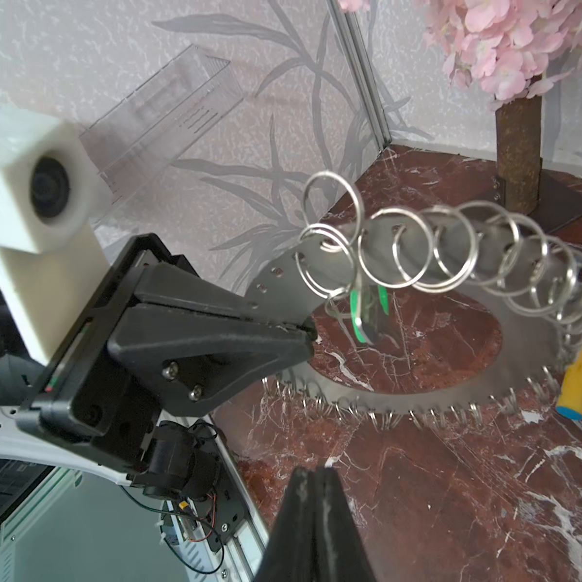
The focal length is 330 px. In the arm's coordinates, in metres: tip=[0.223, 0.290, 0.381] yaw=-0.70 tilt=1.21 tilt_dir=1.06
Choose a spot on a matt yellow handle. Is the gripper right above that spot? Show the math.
Matt yellow handle: pixel (576, 384)
Spot straight below the gripper: (471, 560)
Gap right in the image: about 0.157 m
Gap up in the image: about 0.144 m
Image right, in the arm's axes = (cos(yaw), sin(yaw)) = (cos(-0.70), sin(-0.70)) = (0.765, -0.644)
Image up, in the arm's axes = (-sin(yaw), cos(yaw)) = (0.644, 0.765)
Move = gap right * image right + gap up * image up = 0.157 * (0.765, -0.644) + 0.144 * (0.644, 0.765) = (0.213, 0.009) m
Target = tip + move = (0.223, 0.290) + (0.213, 0.009) = (0.436, 0.299) m
Length of the move = sqrt(0.213^2 + 0.009^2) = 0.213 m
Lined up (within 0.02 m)? 0.213 >= 0.02, so no
